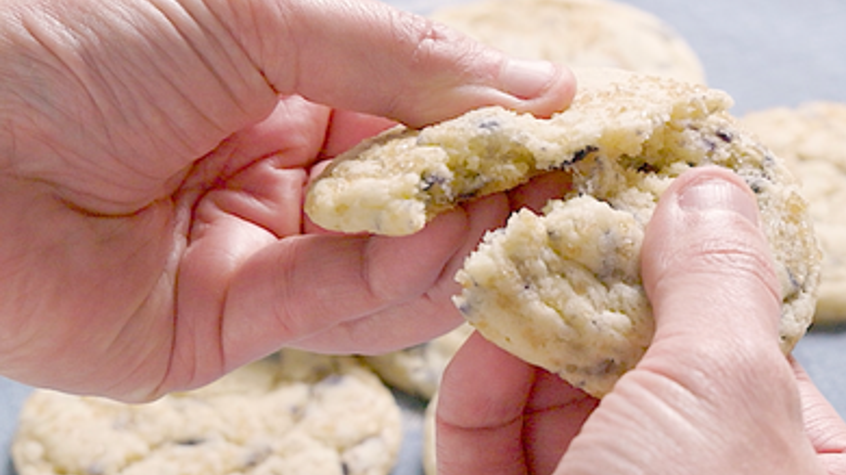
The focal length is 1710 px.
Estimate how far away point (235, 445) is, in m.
0.415
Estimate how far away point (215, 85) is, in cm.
35.9
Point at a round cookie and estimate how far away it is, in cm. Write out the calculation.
Pixel: (578, 235)
Edges: (309, 200), (808, 222)
Apparent span = √((808 - 309)² + (222 - 200)²) = 499 px
Physical span ≈ 9.3 cm
Depth = focal length · physical span / apparent span = 1710 · 9.3 / 499 = 31.9 cm
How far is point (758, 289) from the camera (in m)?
0.290
